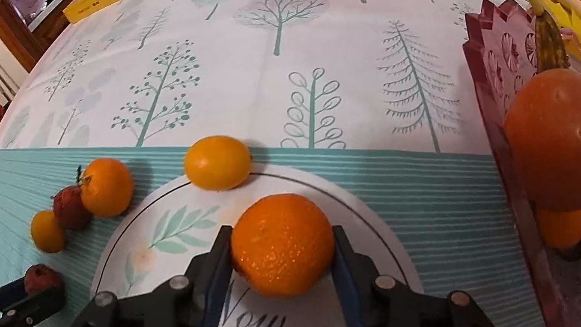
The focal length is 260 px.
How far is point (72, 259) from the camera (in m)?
0.14
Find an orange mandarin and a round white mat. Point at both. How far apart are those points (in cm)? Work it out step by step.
Orange mandarin: pixel (283, 245), depth ≈ 9.2 cm
Round white mat: pixel (177, 213), depth ≈ 14.7 cm
Difference across the image ≈ 6.3 cm
Depth difference = 14.7 - 9.2 = 5.5 cm
Distance = sqrt(difference across the image^2 + depth difference^2) = sqrt(6.3^2 + 5.5^2) = 8.4 cm
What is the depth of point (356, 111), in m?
0.16
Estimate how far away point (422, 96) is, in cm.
16.2
